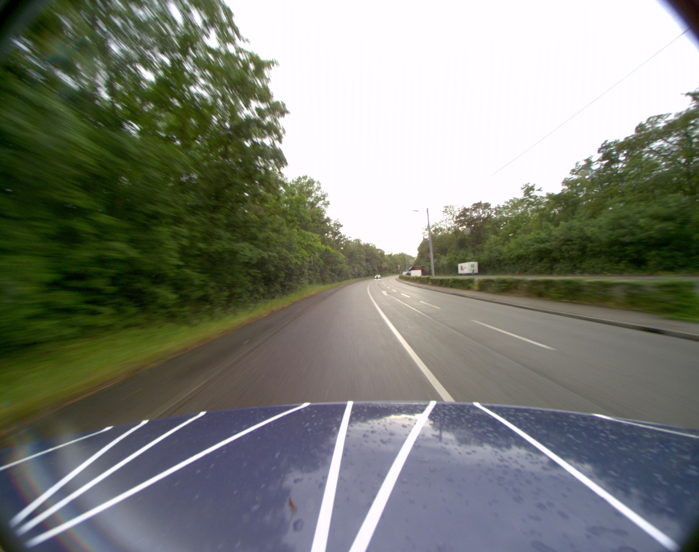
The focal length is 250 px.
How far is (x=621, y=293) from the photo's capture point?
7.81m

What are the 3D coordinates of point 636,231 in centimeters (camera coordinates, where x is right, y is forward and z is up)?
(2441, 2098, 399)

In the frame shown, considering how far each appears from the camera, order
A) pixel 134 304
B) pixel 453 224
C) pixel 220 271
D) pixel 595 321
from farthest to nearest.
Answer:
1. pixel 453 224
2. pixel 220 271
3. pixel 134 304
4. pixel 595 321

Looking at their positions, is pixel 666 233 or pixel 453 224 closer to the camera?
pixel 666 233

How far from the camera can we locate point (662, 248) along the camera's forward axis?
65.0ft

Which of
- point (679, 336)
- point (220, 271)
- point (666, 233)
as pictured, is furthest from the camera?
point (666, 233)

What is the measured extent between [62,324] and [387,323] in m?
8.49

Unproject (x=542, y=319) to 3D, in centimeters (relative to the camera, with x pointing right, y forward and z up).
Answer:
(643, 822, -137)

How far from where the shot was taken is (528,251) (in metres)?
34.3

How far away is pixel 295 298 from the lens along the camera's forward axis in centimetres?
1534

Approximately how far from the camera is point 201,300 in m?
10.5

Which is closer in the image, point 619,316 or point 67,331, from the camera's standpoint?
point 67,331

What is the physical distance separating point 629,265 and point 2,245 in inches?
1488

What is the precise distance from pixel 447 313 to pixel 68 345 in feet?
37.1

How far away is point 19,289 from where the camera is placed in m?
4.30

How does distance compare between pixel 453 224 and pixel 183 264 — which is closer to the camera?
pixel 183 264

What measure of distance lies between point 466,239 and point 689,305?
68045 mm

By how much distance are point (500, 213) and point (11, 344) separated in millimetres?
84076

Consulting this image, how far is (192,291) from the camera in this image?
30.0 feet

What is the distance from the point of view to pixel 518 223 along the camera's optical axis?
166 ft

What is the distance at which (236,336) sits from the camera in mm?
6914

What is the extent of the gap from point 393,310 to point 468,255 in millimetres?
57314

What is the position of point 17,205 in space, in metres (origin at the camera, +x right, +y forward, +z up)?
(-6.61, 4.86, 1.45)
